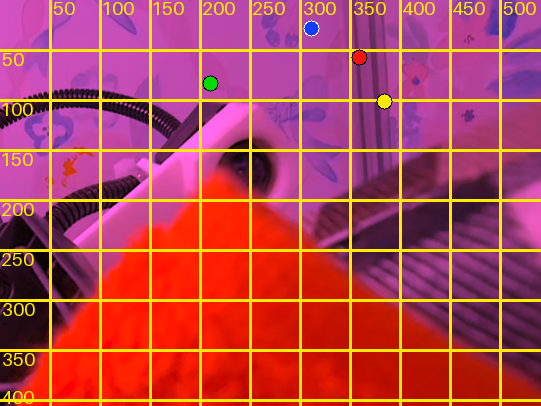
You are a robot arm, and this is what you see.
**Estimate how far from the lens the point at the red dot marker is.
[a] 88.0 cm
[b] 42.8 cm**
[a]

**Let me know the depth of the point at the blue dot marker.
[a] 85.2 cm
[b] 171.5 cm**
[a]

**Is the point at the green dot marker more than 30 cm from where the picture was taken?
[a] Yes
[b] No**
[a]

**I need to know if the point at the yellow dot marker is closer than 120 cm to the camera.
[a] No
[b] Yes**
[b]

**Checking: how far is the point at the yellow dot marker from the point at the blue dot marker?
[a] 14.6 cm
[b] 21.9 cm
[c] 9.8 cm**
[a]

